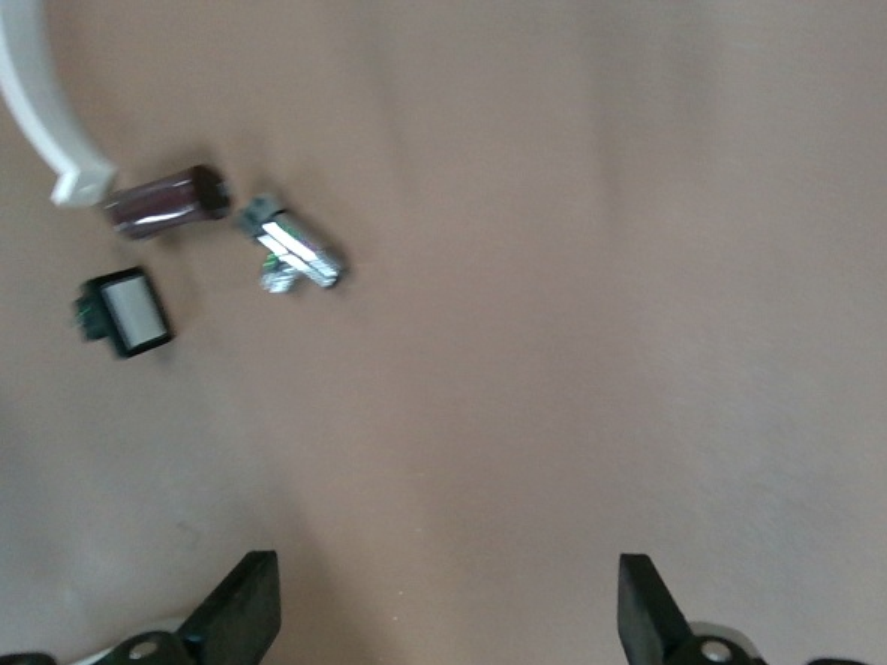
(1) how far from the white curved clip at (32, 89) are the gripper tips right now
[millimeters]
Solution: It measures 357 millimeters.
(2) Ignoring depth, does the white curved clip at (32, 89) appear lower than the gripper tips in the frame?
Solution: No.
